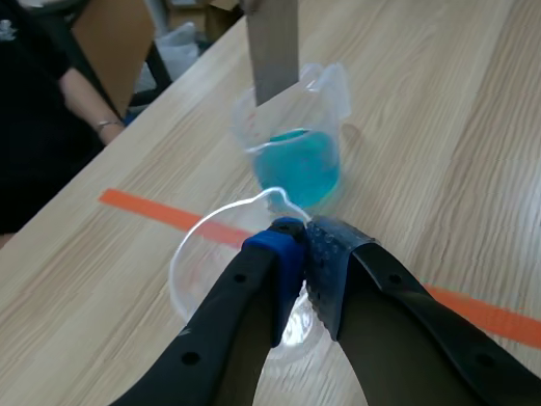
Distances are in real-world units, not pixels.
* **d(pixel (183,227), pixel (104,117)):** 47.7 cm
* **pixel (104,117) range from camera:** 77.1 cm
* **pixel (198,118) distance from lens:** 51.8 cm
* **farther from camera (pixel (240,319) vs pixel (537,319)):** Pixel (537,319)
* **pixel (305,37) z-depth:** 59.5 cm
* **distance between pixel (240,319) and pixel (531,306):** 27.3 cm
